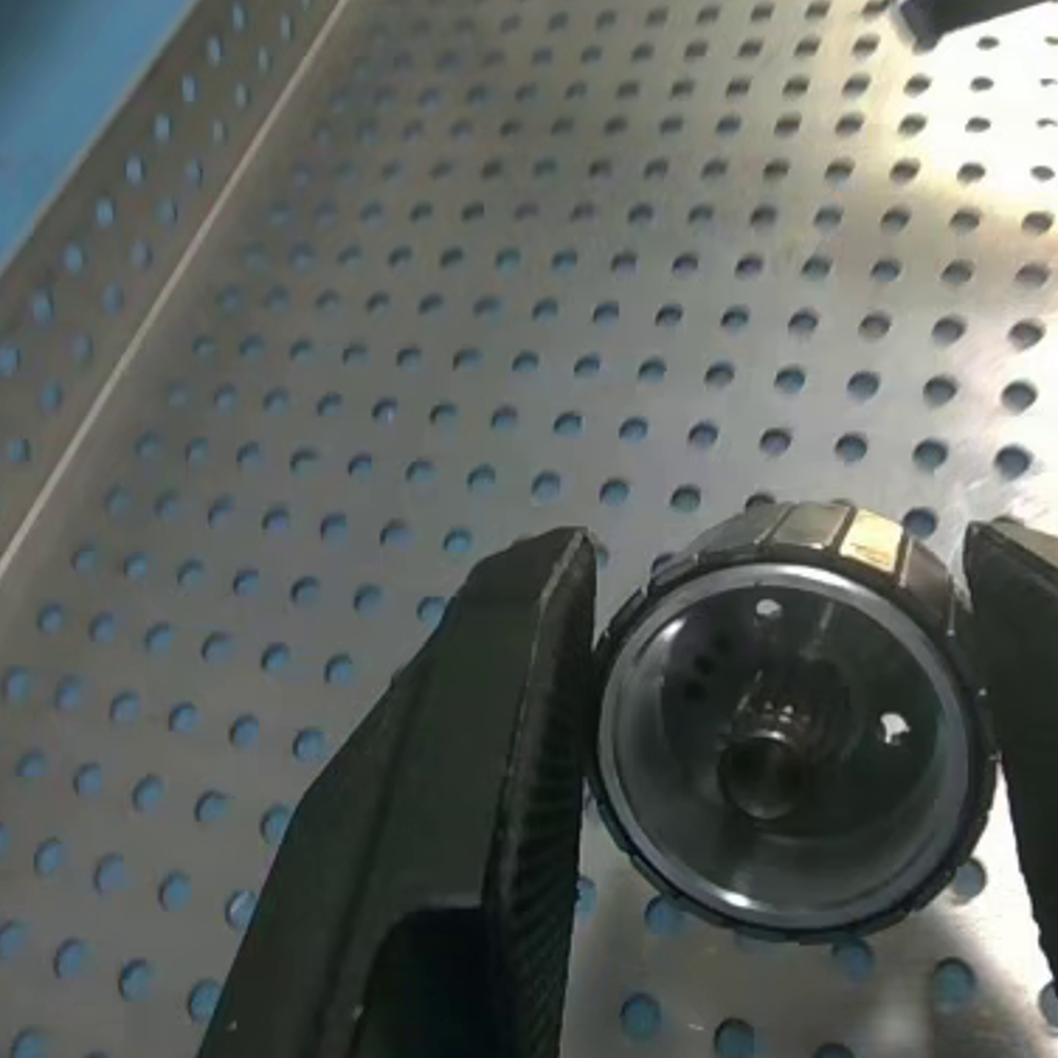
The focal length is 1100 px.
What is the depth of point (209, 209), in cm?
30.1
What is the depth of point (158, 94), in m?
0.276
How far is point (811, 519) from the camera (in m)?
0.103
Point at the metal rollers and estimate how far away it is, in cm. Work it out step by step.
Position in the image: (792, 716)
Opposite edges: (793, 505), (793, 938)
Span in the image = 938 - 505 = 433 px
Actual span ≈ 3.9 cm
Distance = focal length · actual span / span in the image = 1100 · 3.9 / 433 = 9.9 cm
